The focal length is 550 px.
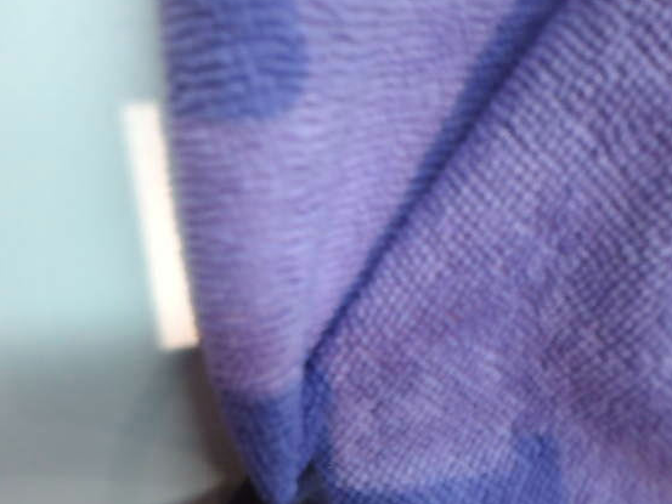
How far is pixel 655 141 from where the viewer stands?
9.0cm

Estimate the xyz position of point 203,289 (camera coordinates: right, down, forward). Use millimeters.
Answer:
(-21, 6, 86)

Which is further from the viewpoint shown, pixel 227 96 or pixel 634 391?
pixel 634 391

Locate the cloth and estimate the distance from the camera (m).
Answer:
[450,209], 0.091 m

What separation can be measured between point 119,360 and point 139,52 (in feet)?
0.161

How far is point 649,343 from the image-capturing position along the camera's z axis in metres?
0.097

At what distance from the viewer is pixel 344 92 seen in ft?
0.269

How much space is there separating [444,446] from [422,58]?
0.066m

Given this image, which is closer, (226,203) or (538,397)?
(226,203)

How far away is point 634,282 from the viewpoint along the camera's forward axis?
95 millimetres

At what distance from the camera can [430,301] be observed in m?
0.093

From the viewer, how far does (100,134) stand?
3.33 inches

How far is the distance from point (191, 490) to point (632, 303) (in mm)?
85

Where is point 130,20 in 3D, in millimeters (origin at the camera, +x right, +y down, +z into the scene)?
(-30, -34, 83)

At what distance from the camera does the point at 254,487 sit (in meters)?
0.085

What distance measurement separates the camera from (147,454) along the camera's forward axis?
9.7cm

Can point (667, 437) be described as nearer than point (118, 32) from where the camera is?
No

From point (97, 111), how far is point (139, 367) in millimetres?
42
